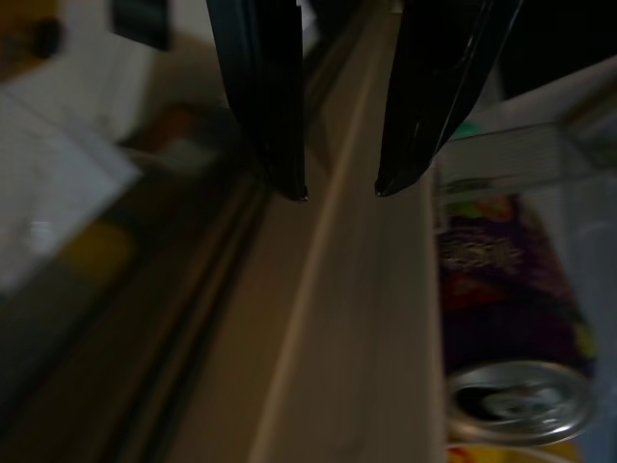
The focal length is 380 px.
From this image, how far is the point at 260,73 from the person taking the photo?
0.065 meters

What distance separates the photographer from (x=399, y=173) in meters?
0.087

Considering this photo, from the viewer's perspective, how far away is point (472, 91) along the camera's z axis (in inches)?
2.60

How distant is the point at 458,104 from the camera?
68 millimetres

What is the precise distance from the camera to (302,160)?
0.284 feet

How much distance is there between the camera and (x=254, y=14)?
0.058 m

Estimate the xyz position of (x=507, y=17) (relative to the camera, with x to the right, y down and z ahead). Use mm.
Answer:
(30, -32, 56)

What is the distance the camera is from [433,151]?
0.080 metres

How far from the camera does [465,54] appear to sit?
61 millimetres

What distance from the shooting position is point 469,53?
0.198ft

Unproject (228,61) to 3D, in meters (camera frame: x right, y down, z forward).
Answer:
(-0.014, -0.030, 0.065)
